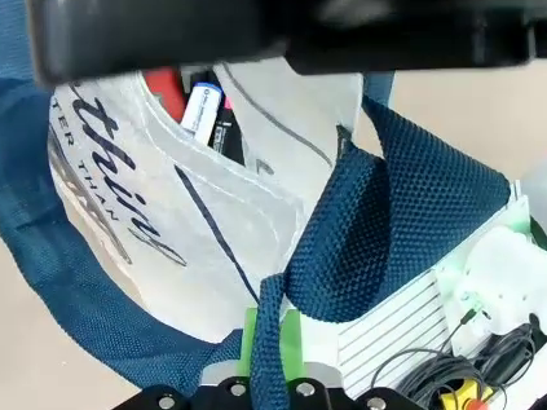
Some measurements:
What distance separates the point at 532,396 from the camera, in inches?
Roughly 35.8 inches from the viewpoint.
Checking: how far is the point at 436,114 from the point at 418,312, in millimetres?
Roughly 422 millimetres in a straight line.
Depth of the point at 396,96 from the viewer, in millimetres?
442 millimetres.
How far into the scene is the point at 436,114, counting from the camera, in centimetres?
Maybe 47.1 centimetres.
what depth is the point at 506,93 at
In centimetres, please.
It's about 51.0 centimetres away.
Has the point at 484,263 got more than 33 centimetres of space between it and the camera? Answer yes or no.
yes
